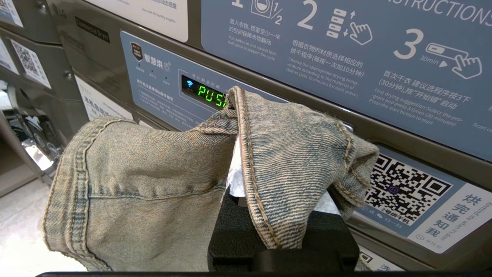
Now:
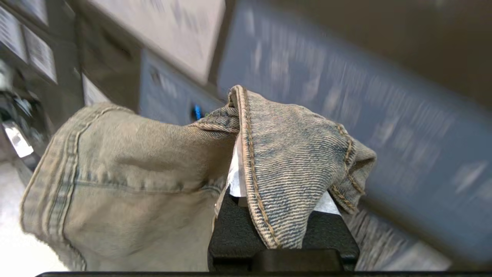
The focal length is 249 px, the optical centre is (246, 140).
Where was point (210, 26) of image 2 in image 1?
out of view
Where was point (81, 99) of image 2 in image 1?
[81, 103]
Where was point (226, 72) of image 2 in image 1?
[209, 28]
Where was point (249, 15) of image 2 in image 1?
out of view
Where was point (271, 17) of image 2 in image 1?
out of view
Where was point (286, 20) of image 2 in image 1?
out of view
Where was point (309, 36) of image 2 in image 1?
out of view
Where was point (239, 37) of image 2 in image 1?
out of view
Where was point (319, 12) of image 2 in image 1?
out of view
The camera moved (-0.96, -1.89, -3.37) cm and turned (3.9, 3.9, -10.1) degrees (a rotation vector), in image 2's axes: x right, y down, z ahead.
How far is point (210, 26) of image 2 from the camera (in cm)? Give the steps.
Same point in image 1: out of view, so can't triangulate
Estimated depth ≈ 24.2 cm
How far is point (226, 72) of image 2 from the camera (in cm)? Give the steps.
Same point in image 1: (209, 28)
Lens distortion: small
With the camera's turn undone = (209, 28) rotated by (-3.9, -3.9, 10.1) degrees = (211, 41)
Parallax in y = 41 − 72 = -31 px
Pixels from centre = 41 − 140 = -99 px
Depth = (focal length × move down − pixels from centre × move ahead) ÷ parallax = (249 × (-1.89) − (-99) × (-3.37)) ÷ (-31) = (-470.61 − 333.63) ÷ (-31) = -804.24 ÷ (-31) = 25.9 cm
